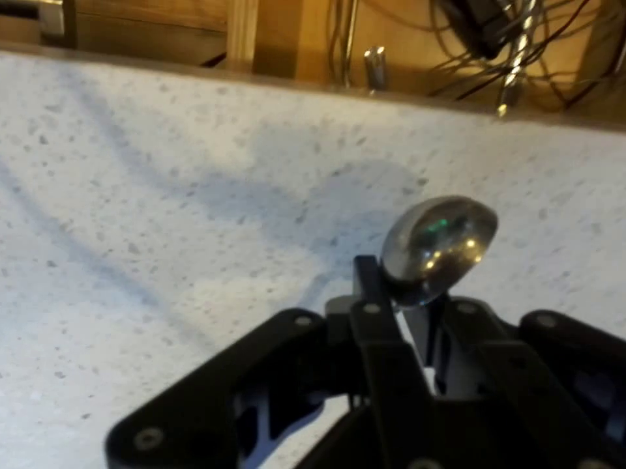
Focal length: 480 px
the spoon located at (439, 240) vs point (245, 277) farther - Point (245, 277).
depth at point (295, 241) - 18.5 cm.
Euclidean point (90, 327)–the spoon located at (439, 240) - 14.3 cm.
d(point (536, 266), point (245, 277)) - 11.9 cm.
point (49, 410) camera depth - 21.0 cm.
